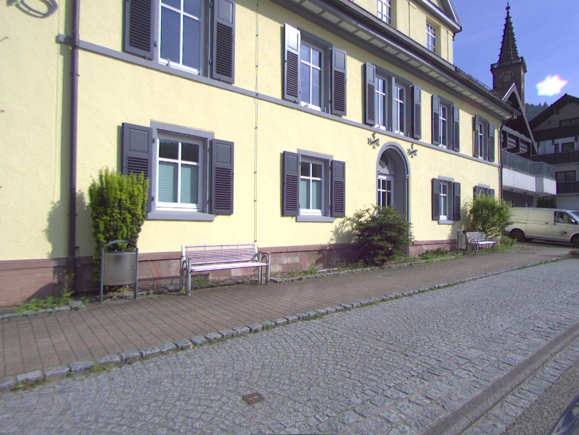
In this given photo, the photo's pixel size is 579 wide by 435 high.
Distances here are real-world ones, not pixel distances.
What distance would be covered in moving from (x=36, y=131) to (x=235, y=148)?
3.65 meters

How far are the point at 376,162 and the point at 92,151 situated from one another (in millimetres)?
8003

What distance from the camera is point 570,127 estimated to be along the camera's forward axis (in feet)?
127

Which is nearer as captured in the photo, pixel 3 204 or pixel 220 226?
pixel 3 204

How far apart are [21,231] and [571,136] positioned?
143ft

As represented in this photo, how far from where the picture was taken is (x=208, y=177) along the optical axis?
7.77 meters

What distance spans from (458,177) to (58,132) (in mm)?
14139

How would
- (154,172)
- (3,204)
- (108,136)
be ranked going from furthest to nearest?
1. (154,172)
2. (108,136)
3. (3,204)

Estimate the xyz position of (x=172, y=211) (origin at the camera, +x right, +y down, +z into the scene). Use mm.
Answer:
(-2367, -112, 7391)

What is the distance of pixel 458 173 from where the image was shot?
15.0 m

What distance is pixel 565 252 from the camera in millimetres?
14506

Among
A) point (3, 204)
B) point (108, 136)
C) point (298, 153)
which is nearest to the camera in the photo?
point (3, 204)

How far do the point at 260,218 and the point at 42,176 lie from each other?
14.0 feet

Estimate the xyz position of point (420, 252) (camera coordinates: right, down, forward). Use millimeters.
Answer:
(4783, 1240, 12893)

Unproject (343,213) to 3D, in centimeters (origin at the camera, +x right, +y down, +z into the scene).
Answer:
(156, -12, 1034)

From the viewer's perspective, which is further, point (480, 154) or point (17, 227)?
point (480, 154)

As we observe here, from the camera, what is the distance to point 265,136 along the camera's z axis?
8709 mm

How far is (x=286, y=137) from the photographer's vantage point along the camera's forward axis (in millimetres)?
9105

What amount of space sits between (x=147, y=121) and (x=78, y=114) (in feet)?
3.80

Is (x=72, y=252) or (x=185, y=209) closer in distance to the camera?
(x=72, y=252)

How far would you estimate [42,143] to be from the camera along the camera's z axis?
19.6 ft

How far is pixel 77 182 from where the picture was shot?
6.25 metres

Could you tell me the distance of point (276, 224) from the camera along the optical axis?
8884 millimetres
